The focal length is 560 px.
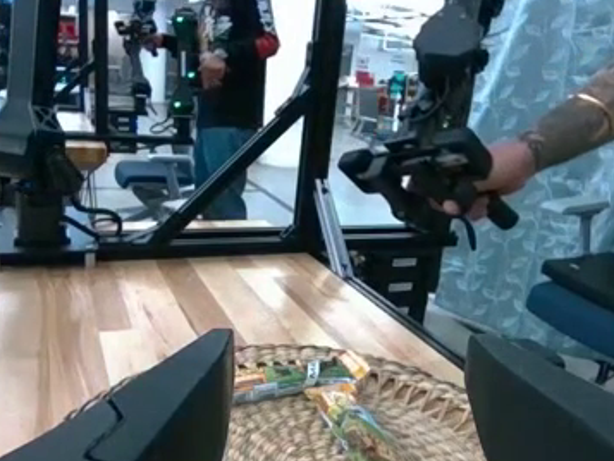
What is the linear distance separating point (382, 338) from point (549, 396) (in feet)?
1.753

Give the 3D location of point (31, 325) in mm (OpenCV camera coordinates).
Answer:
(-272, 95, 547)

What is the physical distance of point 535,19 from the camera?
2.883 m

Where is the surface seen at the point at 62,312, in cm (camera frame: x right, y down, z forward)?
(-25.8, 8.6, 58.5)

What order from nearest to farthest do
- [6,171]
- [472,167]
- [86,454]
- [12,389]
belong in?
[86,454]
[12,389]
[472,167]
[6,171]

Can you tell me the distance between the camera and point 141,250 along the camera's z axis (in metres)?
0.774

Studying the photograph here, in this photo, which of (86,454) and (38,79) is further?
(38,79)

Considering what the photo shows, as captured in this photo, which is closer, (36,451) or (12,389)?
(36,451)

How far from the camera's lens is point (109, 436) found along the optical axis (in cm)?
6.3

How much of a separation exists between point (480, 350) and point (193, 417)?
5.2 cm

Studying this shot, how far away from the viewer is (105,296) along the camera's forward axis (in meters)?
0.638

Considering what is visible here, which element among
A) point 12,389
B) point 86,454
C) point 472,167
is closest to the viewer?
point 86,454

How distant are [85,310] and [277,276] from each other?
261mm

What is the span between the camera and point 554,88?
279.2 cm

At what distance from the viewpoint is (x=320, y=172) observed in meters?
0.883

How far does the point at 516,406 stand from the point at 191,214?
29.95 inches

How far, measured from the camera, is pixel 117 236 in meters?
0.777

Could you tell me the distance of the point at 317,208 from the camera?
2.909ft

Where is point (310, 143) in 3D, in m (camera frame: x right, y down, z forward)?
(0.006, -0.132, 0.864)

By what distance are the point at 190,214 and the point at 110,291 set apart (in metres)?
0.199

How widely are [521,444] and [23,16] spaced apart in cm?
73.1

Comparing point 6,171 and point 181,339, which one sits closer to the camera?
point 181,339

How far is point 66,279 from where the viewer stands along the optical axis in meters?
0.672
